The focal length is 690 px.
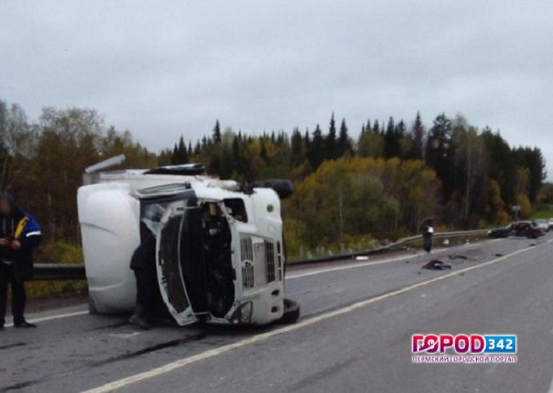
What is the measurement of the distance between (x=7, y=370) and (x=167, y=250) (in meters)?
2.34

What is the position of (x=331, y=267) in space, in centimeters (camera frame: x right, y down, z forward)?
(155, 200, 1955)

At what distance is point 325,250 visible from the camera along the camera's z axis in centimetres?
3097

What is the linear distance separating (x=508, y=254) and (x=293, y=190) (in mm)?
19248

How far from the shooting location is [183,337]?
307 inches

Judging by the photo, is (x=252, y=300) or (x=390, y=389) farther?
(x=252, y=300)

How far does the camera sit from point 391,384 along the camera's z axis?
6.25 m

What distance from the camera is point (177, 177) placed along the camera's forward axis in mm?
8906

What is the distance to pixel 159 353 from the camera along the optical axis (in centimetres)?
700

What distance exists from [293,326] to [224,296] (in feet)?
4.07

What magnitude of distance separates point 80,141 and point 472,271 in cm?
3957

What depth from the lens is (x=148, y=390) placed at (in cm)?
562

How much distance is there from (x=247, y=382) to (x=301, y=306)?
4712 millimetres

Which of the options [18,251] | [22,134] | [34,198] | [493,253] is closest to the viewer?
[18,251]

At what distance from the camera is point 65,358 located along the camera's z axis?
261 inches

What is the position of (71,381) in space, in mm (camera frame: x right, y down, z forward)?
(-1723, 1550, 5828)

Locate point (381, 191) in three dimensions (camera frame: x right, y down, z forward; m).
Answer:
(8.67, -0.40, 57.44)

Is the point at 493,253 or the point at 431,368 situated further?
the point at 493,253

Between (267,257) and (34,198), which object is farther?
(34,198)

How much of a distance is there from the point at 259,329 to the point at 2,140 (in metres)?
52.0

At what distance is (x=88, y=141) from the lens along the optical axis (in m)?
51.2

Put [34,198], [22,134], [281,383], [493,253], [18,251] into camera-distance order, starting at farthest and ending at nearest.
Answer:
[22,134], [34,198], [493,253], [18,251], [281,383]

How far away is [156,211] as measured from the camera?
8352 mm
